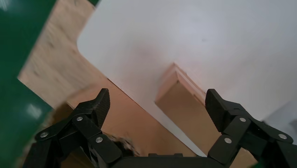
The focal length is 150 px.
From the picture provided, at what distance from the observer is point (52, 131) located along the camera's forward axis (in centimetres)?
9.5

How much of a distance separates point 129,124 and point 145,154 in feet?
0.254

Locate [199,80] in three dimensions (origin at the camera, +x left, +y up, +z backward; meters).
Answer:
(-0.140, 0.015, -0.419)

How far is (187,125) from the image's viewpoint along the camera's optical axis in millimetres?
234

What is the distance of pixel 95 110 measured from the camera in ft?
0.391

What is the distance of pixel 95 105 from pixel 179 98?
0.426 ft

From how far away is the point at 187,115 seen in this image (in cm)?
22.8

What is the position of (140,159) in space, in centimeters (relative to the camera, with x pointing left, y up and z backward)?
(0.4, -3.5, -7.2)

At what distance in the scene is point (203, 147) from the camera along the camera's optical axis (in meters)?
0.245

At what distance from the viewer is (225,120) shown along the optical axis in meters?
0.121

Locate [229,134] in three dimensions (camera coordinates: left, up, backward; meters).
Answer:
(-0.048, -0.028, -0.089)

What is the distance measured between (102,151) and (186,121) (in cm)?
17.6

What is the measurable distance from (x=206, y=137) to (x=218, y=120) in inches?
4.88

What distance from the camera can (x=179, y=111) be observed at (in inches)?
8.96

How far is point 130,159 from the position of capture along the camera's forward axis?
7.2 cm

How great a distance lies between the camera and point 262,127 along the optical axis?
100 millimetres
